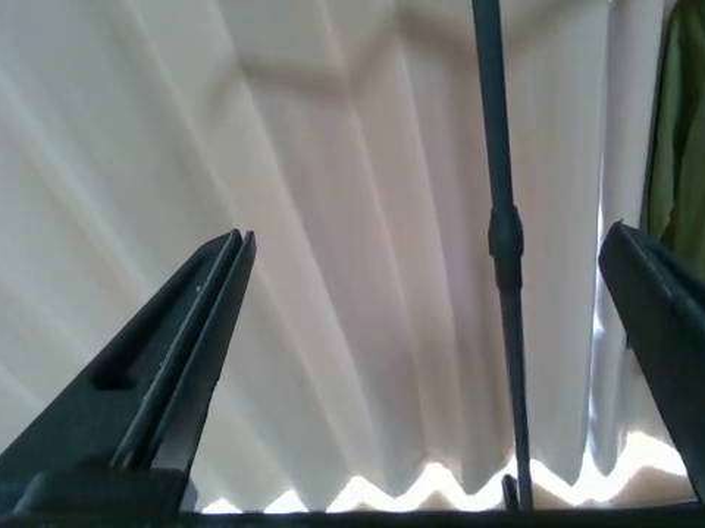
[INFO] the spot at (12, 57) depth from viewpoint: 47 cm.
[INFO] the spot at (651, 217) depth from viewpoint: 61 cm.
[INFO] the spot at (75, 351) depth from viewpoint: 73 cm.
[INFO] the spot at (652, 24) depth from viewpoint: 45 cm.
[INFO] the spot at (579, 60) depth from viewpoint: 47 cm.
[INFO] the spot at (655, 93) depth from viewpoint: 50 cm.
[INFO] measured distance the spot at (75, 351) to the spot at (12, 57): 43 cm.
